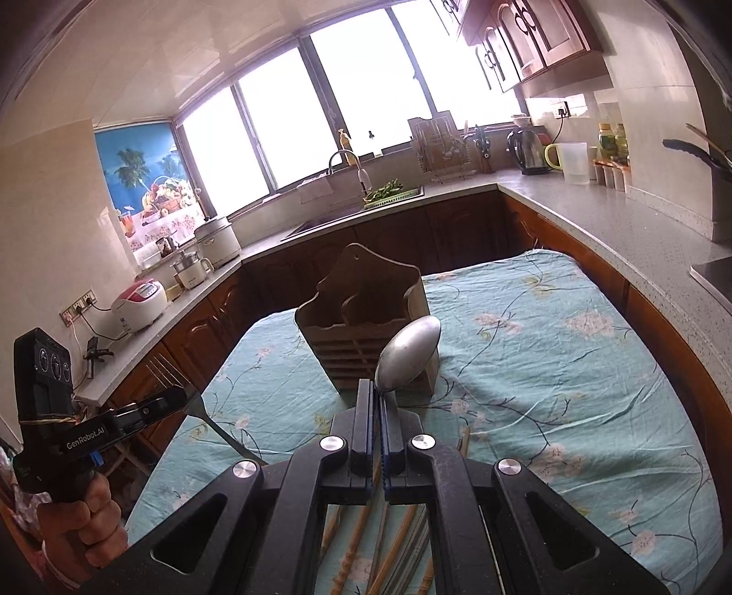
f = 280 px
Given pixel (447, 121) and pixel (251, 150), the farther one from the lens is pixel (251, 150).
In this photo, of pixel (446, 199) and pixel (283, 249), the more distant one is pixel (283, 249).
From the camera's viewpoint, the farther of pixel (190, 211) and pixel (330, 235) is pixel (190, 211).
The distance separating pixel (446, 199) and pixel (330, 235) is roughly 54 centimetres.
The depth of pixel (204, 273) is 133 centimetres.
In the real scene, pixel (283, 249) and pixel (204, 273) are separated by 48 centimetres, point to point.
